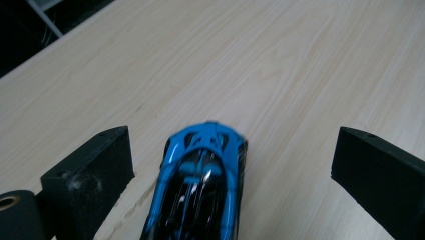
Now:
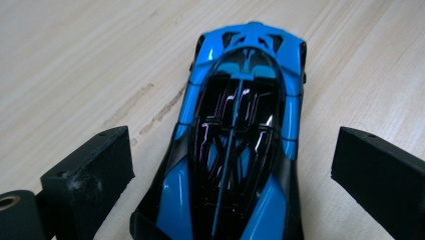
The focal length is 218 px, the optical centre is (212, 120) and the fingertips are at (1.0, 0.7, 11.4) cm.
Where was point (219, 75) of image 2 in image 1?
[178, 177]
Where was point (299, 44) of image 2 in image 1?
[238, 146]
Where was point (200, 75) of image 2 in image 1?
[167, 173]
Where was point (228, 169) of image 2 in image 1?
out of view
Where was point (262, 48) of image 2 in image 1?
[212, 148]
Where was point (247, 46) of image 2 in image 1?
[201, 147]
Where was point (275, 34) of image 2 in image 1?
[224, 133]
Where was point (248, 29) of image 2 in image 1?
[204, 129]
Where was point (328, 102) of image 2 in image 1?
[271, 180]
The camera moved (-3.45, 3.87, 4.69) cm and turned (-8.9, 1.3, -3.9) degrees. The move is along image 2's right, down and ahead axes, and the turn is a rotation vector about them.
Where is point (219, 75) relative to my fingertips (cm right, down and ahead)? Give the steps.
In image 1: (178, 177)
Lens distortion: small
Corrected for the turn = (178, 177) rotated by (8.9, -1.3, 3.9) degrees = (171, 140)
Parallax in y = 140 - 75 = 65 px
Pixels from centre = 140 - 120 = 20 px
Depth = (focal length * move down - pixels from centre * move ahead) / parallax = (218 * 3.87 - 20 * 4.69) / 65 = (843.66 - 93.8) / 65 = 749.86 / 65 = 11.5 cm
Right of the camera = (x - centre x) * depth / focal length = (219 - 212) * 11.5 / 218 = 0.4 cm
Down from the camera = (y - centre y) * depth / focal length = (75 - 120) * 11.5 / 218 = -2.4 cm
From the fingertips = (right, down, depth) - fingertips = (0.4, -2.4, 11.5) - (1.0, 0.7, 11.4) = (-0.6, -3.1, 0.1) cm
Between the fingers? no
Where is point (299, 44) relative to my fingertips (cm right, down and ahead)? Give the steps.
In image 1: (238, 146)
Lens distortion: small
Corrected for the turn = (238, 146) rotated by (8.9, -1.3, 3.9) degrees = (232, 114)
Parallax in y = 114 - 44 = 70 px
Pixels from centre = 114 - 120 = -6 px
Depth = (focal length * move down - pixels from centre * move ahead) / parallax = (218 * 3.87 - (-6) * 4.69) / 70 = (843.66 - (-28.14)) / 70 = 871.8 / 70 = 12.5 cm
Right of the camera = (x - centre x) * depth / focal length = (299 - 212) * 12.5 / 218 = 5.0 cm
Down from the camera = (y - centre y) * depth / focal length = (44 - 120) * 12.5 / 218 = -4.4 cm
From the fingertips = (right, down, depth) - fingertips = (5.0, -4.4, 12.5) - (1.0, 0.7, 11.4) = (4.0, -5.1, 1.1) cm
Between the fingers? no
